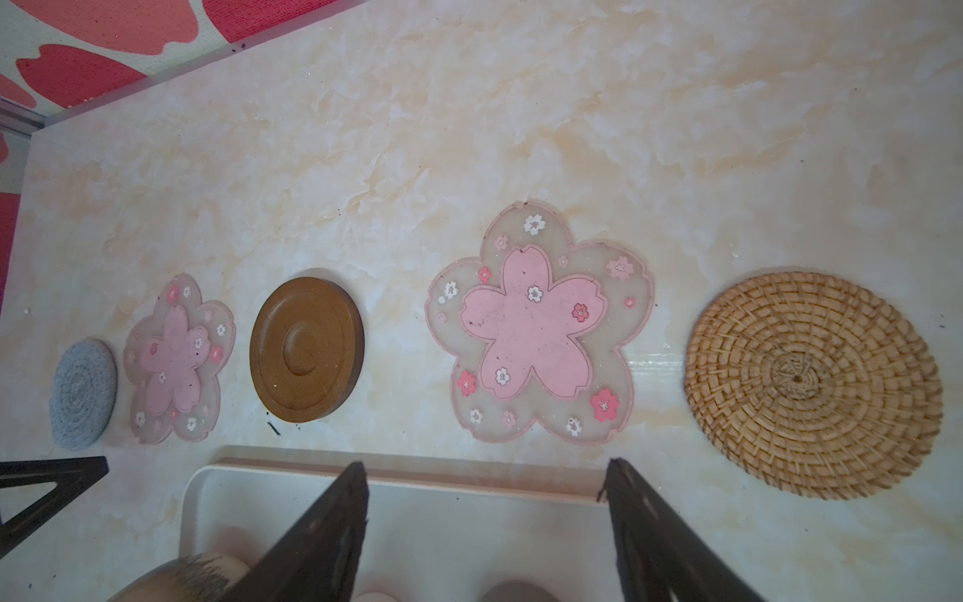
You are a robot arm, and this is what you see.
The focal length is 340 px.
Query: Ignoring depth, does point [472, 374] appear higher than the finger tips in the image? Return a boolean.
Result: True
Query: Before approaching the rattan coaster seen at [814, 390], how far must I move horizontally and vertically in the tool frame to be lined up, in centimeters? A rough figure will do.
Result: 17cm right, 4cm down
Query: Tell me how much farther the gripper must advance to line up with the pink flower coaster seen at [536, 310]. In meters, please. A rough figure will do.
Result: 0.14m
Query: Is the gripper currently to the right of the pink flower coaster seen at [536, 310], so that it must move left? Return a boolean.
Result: False
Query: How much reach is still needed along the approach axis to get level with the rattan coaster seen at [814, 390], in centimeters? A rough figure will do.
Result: 7cm
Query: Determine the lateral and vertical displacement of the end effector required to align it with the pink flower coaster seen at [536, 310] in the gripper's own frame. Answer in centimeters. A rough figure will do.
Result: 4cm right, 3cm down
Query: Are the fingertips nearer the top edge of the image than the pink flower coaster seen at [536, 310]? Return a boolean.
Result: False
